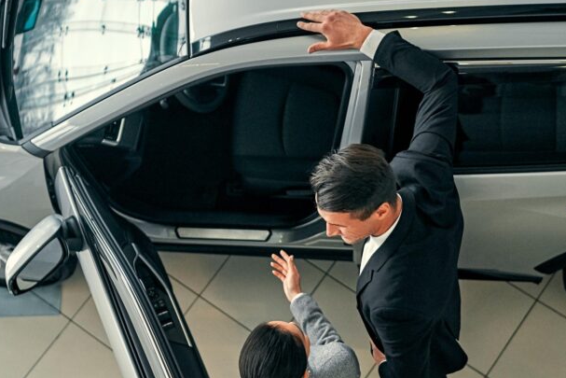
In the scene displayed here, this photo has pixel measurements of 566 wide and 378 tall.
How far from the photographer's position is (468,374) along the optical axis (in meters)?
3.65

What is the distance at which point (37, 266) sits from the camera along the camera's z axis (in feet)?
11.0

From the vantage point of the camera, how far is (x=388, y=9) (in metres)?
2.51

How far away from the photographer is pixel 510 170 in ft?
8.99

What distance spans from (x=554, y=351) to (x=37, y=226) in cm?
213

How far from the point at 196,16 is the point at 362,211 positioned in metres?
0.83

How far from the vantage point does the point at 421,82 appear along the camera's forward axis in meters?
2.51

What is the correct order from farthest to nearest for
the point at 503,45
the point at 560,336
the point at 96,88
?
1. the point at 560,336
2. the point at 96,88
3. the point at 503,45

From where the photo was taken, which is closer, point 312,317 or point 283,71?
point 312,317

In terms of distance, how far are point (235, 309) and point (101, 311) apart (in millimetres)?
994

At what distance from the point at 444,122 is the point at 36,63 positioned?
1491 mm

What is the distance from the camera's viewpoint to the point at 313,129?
11.2 ft

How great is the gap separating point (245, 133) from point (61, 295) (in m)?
1.23

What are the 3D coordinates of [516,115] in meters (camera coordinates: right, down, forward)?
(0.72, -0.23, 2.68)

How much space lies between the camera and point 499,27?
8.04 ft

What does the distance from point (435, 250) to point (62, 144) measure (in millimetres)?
1329

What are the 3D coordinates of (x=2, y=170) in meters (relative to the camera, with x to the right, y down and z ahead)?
(-0.99, -0.06, 3.21)

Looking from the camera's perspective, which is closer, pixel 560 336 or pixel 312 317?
pixel 312 317

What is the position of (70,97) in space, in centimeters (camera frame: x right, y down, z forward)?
(-72, -31, 307)

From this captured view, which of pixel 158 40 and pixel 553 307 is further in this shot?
pixel 553 307

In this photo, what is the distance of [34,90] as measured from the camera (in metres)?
3.19

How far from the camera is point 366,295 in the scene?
2528 millimetres

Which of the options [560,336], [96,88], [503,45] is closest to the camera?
[503,45]
